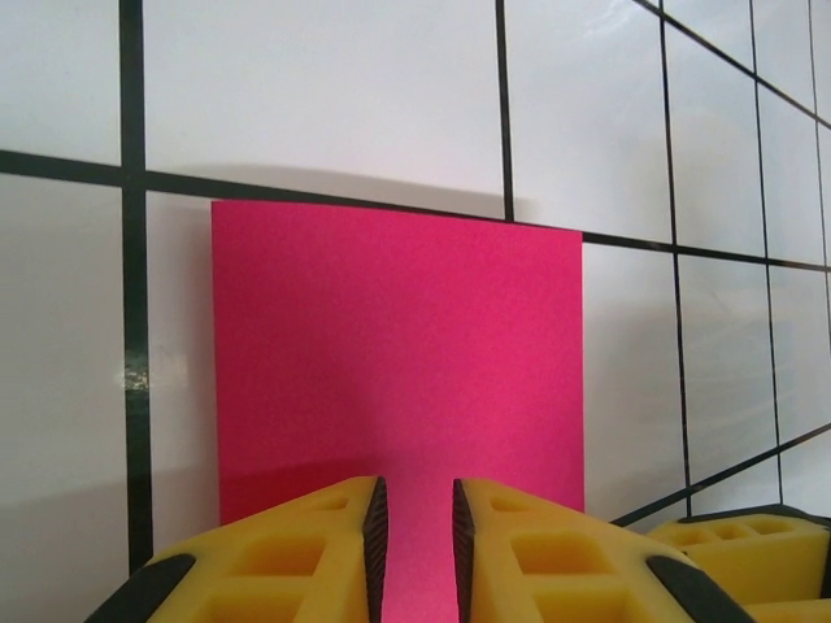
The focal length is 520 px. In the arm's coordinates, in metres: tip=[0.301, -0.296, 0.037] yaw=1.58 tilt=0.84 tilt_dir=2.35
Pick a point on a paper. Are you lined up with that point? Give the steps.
Paper: pixel (403, 347)
Spot straight below the gripper: (341, 474)
Error right in the image ≈ 0.005 m
Error up in the image ≈ 0.028 m
Image right, in the arm's axes = (cos(yaw), sin(yaw)) = (cos(1.58), sin(1.58)) = (-0.009, 1.000)
Image up, in the arm's axes = (-sin(yaw), cos(yaw)) = (-1.000, -0.009)
Move = error right * image right + error up * image up = 0.005 * (-0.009, 1.000) + 0.028 * (-1.000, -0.009) = (-0.028, 0.005) m
Goal = tip + move = (0.301, -0.296) + (-0.028, 0.005) = (0.273, -0.291) m
Distance to move = sqrt((-0.028)^2 + 0.005^2) = 0.028 m
Lined up (within 0.02 m)? 0.028 >= 0.02, so no
